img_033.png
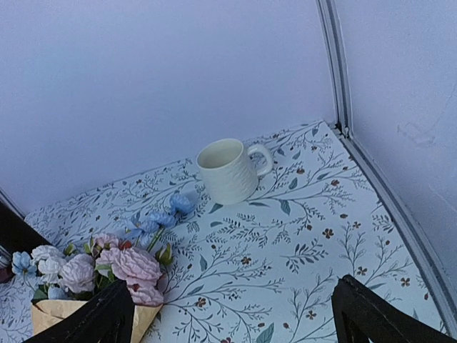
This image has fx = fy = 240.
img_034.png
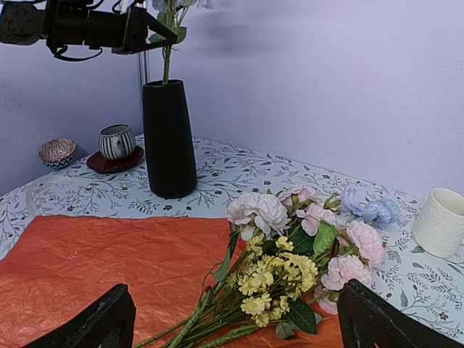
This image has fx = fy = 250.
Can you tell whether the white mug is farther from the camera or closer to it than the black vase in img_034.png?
closer

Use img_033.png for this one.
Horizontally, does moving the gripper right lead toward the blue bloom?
nope

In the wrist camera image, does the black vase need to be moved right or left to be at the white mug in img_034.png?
right

